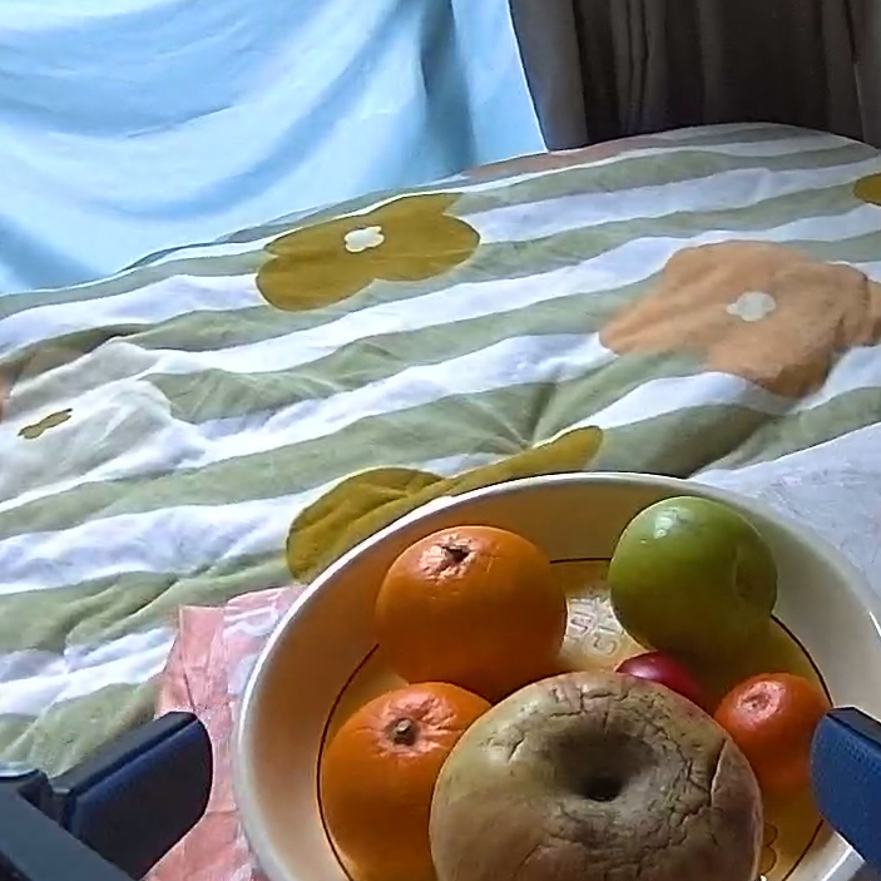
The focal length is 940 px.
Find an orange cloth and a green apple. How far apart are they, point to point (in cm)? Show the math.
Orange cloth: at (208, 676), depth ≈ 32.5 cm
Green apple: at (693, 579), depth ≈ 27.8 cm
Difference in the image plane ≈ 16.9 cm
Depth difference = 32.5 − 27.8 = 4.7 cm
Distance = √(difference in the image plane² + depth difference²) = √(16.9² + 4.7²) = 17.5 cm
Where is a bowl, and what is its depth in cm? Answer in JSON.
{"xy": [280, 699], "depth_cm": 28.7}
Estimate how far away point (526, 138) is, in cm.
157.7
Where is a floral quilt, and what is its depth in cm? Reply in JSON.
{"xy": [29, 387], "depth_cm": 94.7}
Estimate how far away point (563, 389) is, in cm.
82.6
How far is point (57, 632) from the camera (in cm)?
66.5
